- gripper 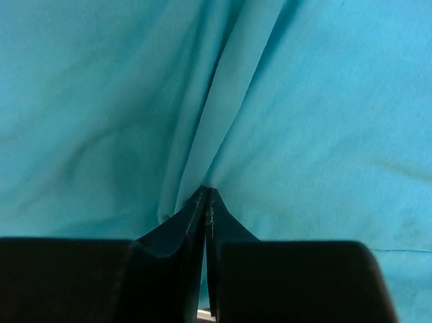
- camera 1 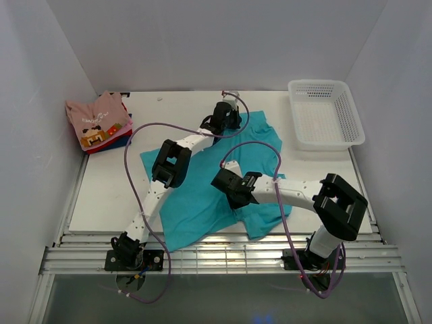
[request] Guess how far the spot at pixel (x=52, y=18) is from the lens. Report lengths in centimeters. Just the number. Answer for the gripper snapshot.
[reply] 11
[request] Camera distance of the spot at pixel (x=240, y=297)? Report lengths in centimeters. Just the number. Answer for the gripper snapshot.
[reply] 3
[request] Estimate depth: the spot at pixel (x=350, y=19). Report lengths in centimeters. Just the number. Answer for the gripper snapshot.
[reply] 11
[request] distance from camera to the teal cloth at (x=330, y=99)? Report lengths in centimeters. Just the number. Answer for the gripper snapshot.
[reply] 13
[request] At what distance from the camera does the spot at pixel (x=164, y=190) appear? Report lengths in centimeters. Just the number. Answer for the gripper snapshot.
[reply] 15
